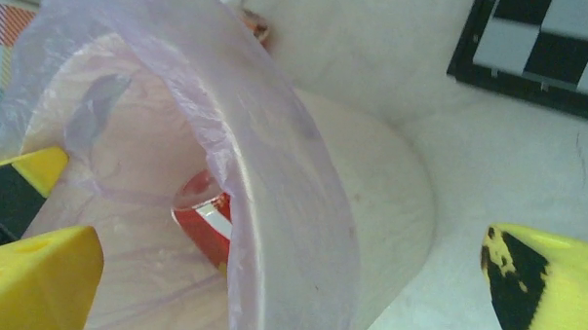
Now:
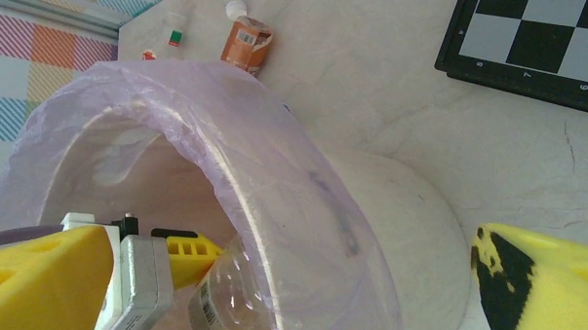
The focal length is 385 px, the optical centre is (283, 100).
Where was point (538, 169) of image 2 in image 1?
[548, 181]
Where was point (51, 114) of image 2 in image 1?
moved
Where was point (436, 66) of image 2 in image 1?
[448, 73]
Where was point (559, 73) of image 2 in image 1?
[579, 86]
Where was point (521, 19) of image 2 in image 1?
[539, 30]
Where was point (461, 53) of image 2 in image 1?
[475, 59]
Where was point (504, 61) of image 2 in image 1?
[521, 71]
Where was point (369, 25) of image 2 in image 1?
[373, 23]
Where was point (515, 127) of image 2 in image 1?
[525, 136]
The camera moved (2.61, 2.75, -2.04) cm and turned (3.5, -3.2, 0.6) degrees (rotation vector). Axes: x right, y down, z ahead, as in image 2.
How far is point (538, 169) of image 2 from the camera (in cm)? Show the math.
In image 1: (548, 181)
Lens distortion: small
Without the rotation = (548, 181) rotated by (-3.5, 3.2, -0.6) degrees = (586, 207)
Parallax in x = 586 - 538 = 48 px
Pixels from centre = 586 - 283 = 303 px
Depth = (focal length * move right - pixels from centre * move ahead) / parallax = (385 * 2.61 - 303 * (-2.04)) / 48 = (1004.85 - (-618.12)) / 48 = 1622.97 / 48 = 33.8 cm
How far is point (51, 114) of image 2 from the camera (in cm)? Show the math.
In image 1: it moved, so can't triangulate
Depth by eye ≈ 23.4 cm
